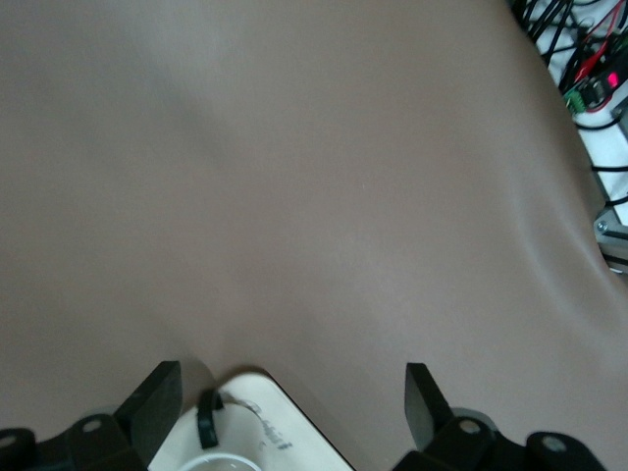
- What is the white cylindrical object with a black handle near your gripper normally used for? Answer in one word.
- Drinking
- Which is the more faraway one, pixel (274,66) or the spot at (265,423)?
- The spot at (265,423)
- Give the depth of pixel (613,192) relative to the camera.
- 0.448 metres
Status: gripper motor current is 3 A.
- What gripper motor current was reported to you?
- The reported gripper motor current is 3 A.
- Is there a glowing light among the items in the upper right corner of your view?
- Yes, a small pinkish-red light is glowing there.
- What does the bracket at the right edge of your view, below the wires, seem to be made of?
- It seems to be made of metal.
